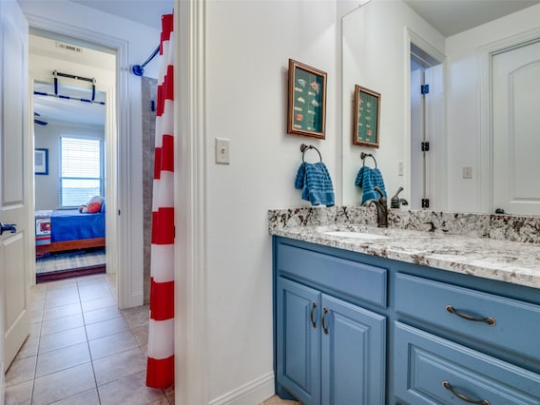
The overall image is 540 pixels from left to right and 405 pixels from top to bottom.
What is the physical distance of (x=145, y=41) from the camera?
2702 millimetres

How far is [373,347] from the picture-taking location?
105cm

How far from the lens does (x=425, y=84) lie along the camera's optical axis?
4.87ft

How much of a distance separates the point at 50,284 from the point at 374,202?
11.4 feet

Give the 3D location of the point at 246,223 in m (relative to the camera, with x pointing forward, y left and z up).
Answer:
(1.38, 0.11, -0.10)

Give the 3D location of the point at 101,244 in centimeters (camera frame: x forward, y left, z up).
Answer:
(473, 278, -69)

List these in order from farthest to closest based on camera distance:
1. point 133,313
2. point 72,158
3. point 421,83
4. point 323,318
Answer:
point 72,158 > point 133,313 > point 421,83 > point 323,318

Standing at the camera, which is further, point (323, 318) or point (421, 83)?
point (421, 83)

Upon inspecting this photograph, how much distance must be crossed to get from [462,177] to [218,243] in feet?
3.68

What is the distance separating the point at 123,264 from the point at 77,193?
5.24 metres

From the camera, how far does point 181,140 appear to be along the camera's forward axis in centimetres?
126

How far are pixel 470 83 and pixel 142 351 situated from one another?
93.1 inches

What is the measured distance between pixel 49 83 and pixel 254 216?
3.77 meters

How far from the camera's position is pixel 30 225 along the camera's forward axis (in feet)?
8.89

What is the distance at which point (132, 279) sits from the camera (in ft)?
8.68

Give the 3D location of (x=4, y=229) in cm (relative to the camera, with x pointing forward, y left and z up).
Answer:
(138, 129, -13)

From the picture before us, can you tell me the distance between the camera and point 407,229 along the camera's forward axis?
156 cm

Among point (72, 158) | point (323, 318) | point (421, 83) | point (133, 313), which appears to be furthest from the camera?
point (72, 158)

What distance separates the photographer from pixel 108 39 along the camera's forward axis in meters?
2.51

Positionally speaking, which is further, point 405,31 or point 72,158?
point 72,158

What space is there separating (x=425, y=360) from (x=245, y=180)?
3.14 ft

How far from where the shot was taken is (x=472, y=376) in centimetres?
82
